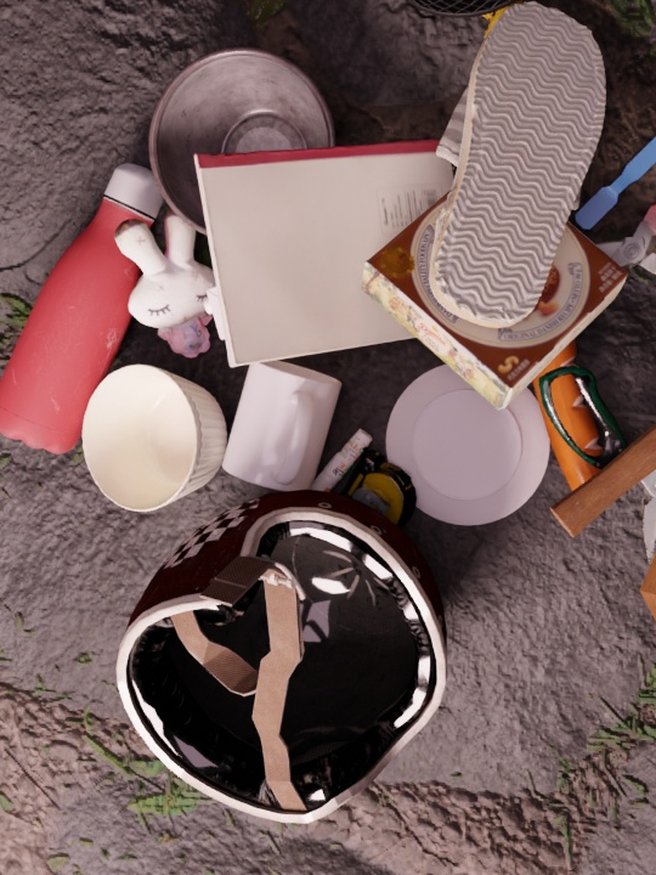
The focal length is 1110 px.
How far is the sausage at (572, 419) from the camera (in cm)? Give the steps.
Endpoints: (552, 360), (584, 483)
Real span ≈ 10.1 cm
Apparent span = √((584 - 552)² + (483 - 360)²) = 127 px
Depth = focal length · real span / apparent span = 1110 · 10.1 / 127 = 88.3 cm
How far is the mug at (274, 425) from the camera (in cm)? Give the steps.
Endpoints: (297, 366), (263, 487)
Real span ≈ 9.9 cm
Apparent span = √((297 - 263)² + (487 - 366)²) = 126 px
Depth = focal length · real span / apparent span = 1110 · 9.9 / 126 = 87.2 cm
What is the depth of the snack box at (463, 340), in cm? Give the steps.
Endpoints: (420, 215), (567, 346)
Real span ≈ 14.8 cm
Apparent span = √((567 - 420)² + (346 - 215)²) = 197 px
Depth = focal length · real span / apparent span = 1110 · 14.8 / 197 = 83.4 cm
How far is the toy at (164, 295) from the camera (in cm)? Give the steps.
Endpoints: (167, 216), (193, 358)
Real span ≈ 11.6 cm
Apparent span = √((193 - 167)² + (358 - 216)²) = 144 px
Depth = focal length · real span / apparent span = 1110 · 11.6 / 144 = 89.4 cm
